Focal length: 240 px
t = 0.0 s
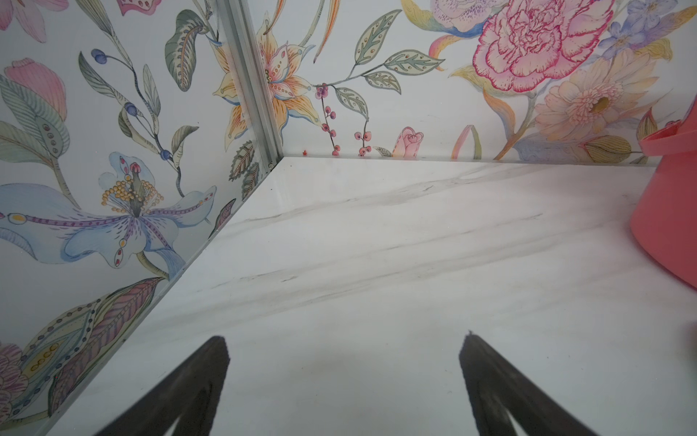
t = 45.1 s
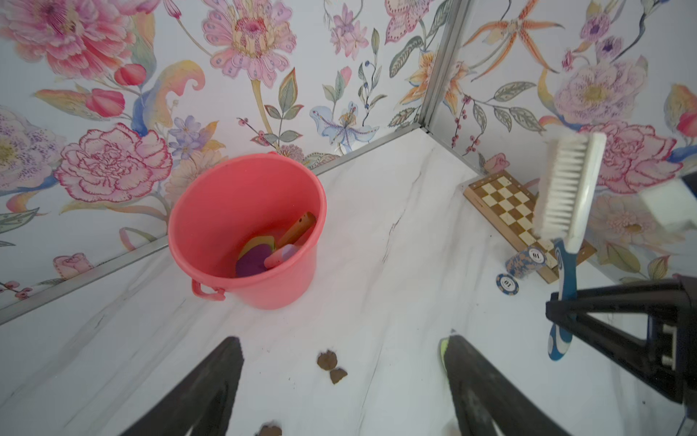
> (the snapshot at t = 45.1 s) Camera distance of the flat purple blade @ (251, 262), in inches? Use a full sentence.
The flat purple blade @ (251, 262) sits 17.5 inches from the camera.
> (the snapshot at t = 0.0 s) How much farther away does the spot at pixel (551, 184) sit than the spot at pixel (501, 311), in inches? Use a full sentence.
The extra depth of the spot at pixel (551, 184) over the spot at pixel (501, 311) is 5.2 inches.
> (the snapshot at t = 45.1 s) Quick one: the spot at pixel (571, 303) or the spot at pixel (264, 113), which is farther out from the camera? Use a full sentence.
Between the spot at pixel (264, 113) and the spot at pixel (571, 303), the one lying at greater depth is the spot at pixel (264, 113).
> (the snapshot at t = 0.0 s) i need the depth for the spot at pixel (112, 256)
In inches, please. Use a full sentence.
The scene depth at the spot at pixel (112, 256) is 10.4 inches.
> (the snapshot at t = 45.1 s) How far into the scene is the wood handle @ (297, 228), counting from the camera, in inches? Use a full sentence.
Seen from the camera, the wood handle @ (297, 228) lies at a depth of 15.8 inches.
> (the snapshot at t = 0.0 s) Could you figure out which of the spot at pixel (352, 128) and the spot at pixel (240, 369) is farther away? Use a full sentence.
Between the spot at pixel (352, 128) and the spot at pixel (240, 369), the greater distance from the camera belongs to the spot at pixel (352, 128).
